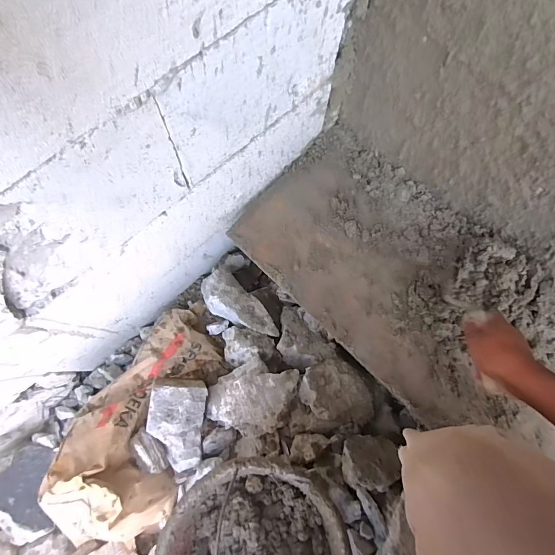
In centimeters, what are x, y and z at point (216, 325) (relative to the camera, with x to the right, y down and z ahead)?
(-14.1, 11.1, 83.2)

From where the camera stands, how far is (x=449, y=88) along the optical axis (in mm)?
505

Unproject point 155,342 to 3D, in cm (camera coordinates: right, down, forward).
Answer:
(-26.0, 14.0, 76.5)

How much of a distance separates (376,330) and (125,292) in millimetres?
461

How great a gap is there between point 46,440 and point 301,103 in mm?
852

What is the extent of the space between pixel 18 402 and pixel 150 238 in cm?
42.9

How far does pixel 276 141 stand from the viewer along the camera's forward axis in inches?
24.71

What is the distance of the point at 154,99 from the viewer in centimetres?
36.0

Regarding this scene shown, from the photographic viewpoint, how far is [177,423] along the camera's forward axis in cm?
65.5

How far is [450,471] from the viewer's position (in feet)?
1.145

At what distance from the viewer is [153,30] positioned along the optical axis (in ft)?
0.995

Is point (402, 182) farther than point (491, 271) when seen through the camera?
Yes

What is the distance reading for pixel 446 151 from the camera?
59.0 centimetres

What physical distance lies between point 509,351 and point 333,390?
299 mm

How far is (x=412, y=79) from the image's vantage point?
541mm

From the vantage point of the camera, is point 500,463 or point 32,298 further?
point 32,298

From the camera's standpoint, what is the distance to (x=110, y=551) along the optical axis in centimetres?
65.2

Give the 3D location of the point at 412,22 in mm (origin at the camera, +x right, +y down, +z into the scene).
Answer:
(179, -340, 477)

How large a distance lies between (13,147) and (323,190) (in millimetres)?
534

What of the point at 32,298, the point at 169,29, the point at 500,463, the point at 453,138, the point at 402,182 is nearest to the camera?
the point at 169,29

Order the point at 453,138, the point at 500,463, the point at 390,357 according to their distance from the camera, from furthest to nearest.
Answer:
1. the point at 390,357
2. the point at 453,138
3. the point at 500,463

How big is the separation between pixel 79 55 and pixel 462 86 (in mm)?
468

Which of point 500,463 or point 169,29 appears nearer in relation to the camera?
point 169,29
